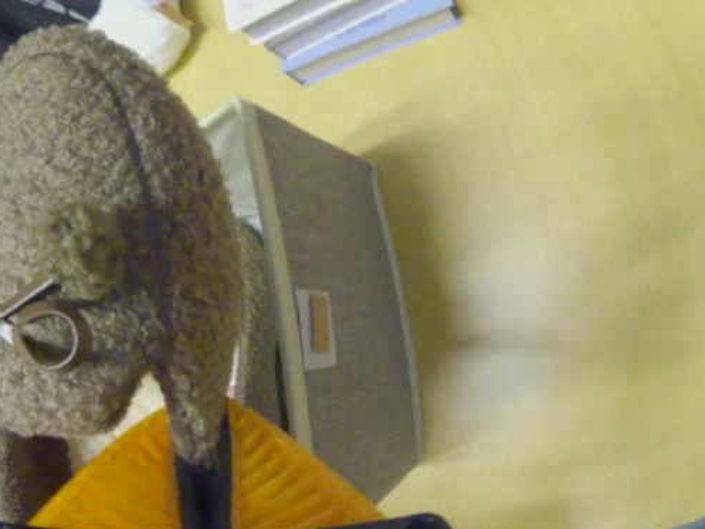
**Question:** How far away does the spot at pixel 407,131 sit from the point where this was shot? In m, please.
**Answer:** It's about 0.362 m away.

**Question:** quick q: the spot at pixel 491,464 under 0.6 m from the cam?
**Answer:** Yes.

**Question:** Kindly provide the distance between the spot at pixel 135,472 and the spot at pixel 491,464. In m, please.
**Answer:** About 0.286 m, straight-line.

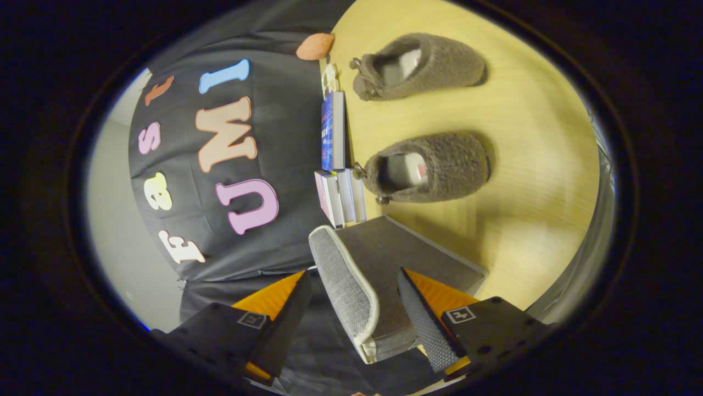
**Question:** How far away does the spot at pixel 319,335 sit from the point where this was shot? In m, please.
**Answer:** It's about 0.593 m away.

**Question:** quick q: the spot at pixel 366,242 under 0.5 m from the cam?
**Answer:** Yes.

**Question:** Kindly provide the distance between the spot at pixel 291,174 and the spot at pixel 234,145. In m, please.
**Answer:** About 0.351 m, straight-line.

